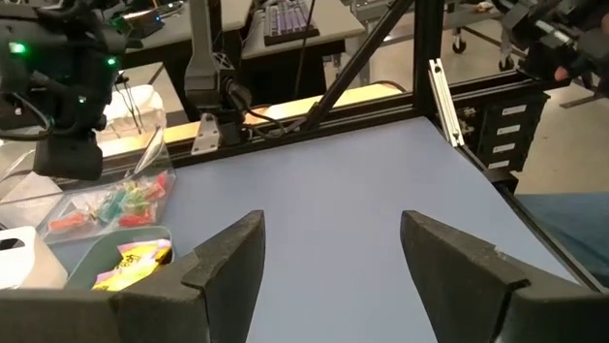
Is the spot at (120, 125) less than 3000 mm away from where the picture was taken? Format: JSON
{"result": true}
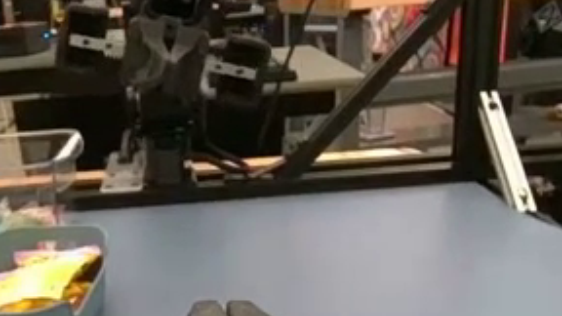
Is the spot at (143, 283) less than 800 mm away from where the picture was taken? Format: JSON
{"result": true}
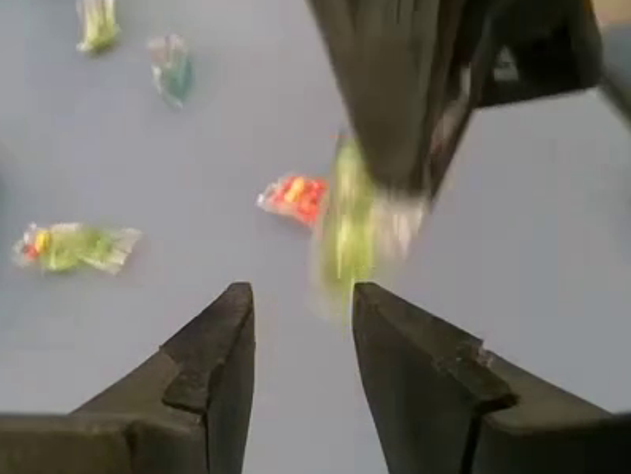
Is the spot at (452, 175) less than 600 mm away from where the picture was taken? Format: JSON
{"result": true}
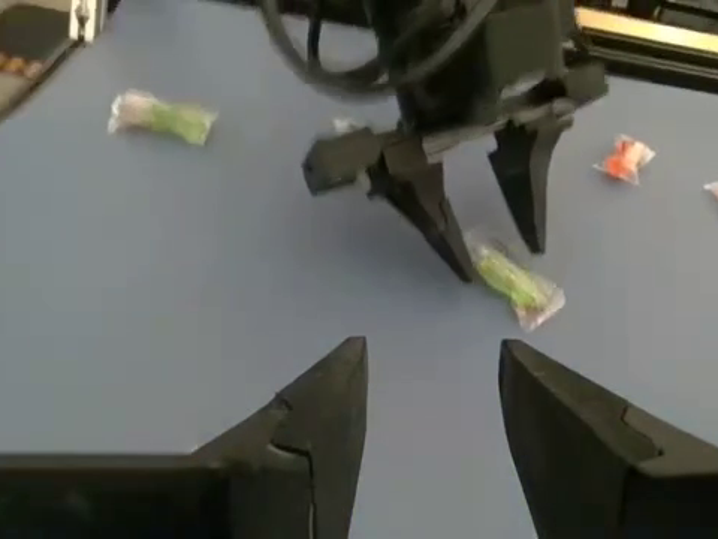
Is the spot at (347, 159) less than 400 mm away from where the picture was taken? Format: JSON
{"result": true}
